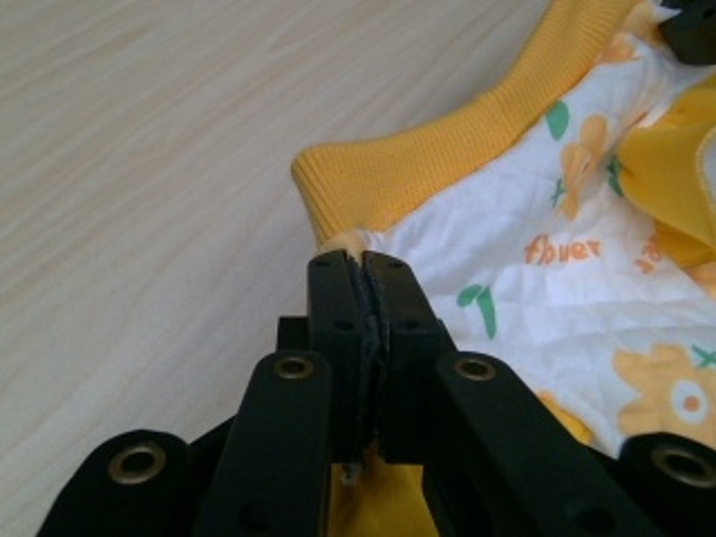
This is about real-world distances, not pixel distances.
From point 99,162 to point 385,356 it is 183 mm.
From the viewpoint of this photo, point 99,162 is 205 mm away.
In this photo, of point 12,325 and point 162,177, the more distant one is point 162,177.
